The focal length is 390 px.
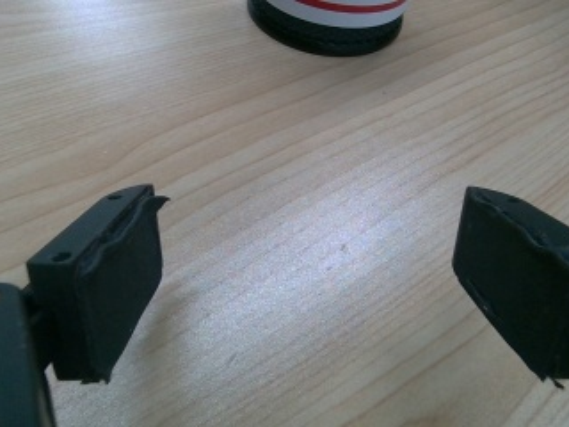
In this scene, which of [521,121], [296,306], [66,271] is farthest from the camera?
[521,121]

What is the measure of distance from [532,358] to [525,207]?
3.2 centimetres

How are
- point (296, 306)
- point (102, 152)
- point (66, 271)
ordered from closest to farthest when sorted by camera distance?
point (66, 271) < point (296, 306) < point (102, 152)

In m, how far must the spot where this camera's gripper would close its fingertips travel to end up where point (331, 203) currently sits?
0.031

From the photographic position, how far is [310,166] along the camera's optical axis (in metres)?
0.149

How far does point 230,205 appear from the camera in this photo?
0.448ft

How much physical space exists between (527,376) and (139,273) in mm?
115

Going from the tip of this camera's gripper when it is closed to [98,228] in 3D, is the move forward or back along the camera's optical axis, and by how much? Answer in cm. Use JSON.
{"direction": "back", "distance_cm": 3.6}

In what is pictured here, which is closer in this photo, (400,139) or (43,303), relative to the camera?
(43,303)

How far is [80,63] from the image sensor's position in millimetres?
167

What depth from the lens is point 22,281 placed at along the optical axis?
11.4 cm

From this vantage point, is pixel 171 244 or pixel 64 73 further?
pixel 64 73

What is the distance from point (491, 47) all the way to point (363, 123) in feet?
0.337

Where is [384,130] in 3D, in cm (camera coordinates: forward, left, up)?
(16.4, -4.3, 3.5)

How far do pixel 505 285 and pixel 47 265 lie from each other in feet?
0.294

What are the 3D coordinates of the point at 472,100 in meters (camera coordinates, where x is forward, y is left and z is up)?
(0.181, -0.088, 0.053)

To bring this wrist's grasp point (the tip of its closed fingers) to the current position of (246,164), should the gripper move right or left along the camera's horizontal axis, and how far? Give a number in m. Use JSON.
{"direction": "left", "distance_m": 0.024}

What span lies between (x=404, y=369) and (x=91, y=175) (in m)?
0.122

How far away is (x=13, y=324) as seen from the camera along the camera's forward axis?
0.192 ft

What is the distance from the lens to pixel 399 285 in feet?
0.416

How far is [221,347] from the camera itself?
0.364 ft

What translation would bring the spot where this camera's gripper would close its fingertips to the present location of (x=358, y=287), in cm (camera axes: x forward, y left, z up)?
(1.3, -1.4, -2.2)

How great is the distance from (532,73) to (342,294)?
6.48 inches

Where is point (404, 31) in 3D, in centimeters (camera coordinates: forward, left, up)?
(20.5, -6.4, 9.7)

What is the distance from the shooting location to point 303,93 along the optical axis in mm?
171

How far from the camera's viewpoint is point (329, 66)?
182 mm

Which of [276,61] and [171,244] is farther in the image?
[276,61]
